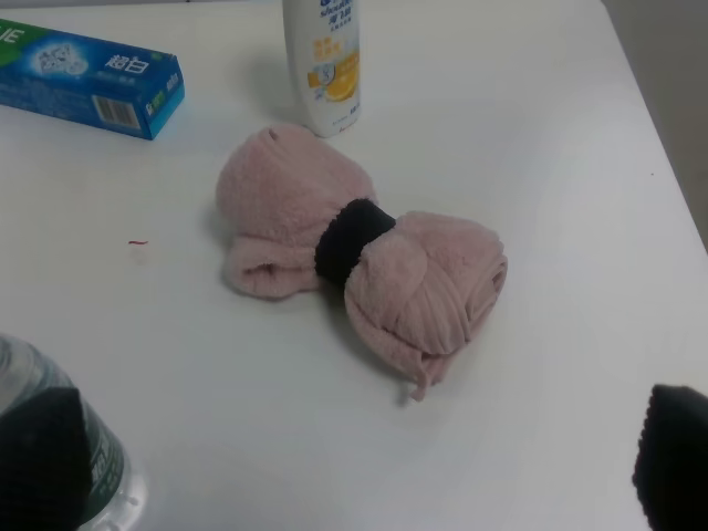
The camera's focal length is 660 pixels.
what is distance of the spot at (374, 293) to the camera
Give it in cm.
37.7
Tell me how far into the scene the spot at (219, 478) sits, measured from the camera. Give it in cm.
37.5
Given the spot at (684, 156) and the spot at (510, 353), return the one farther from the camera.
spot at (684, 156)
Distance of the spot at (342, 325) from the lens? Give it in cm.
43.4
